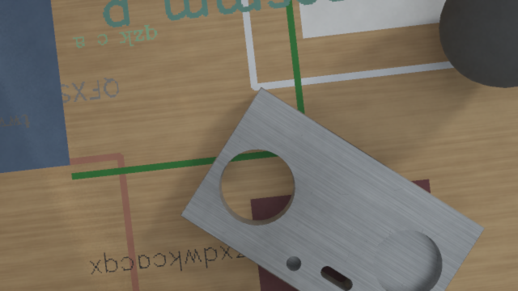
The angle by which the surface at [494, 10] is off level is 38°.
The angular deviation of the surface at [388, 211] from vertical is 90°.
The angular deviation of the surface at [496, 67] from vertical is 27°.
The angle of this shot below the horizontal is 89°.
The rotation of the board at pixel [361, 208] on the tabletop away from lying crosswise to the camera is 32°.
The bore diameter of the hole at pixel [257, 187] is 4 cm.
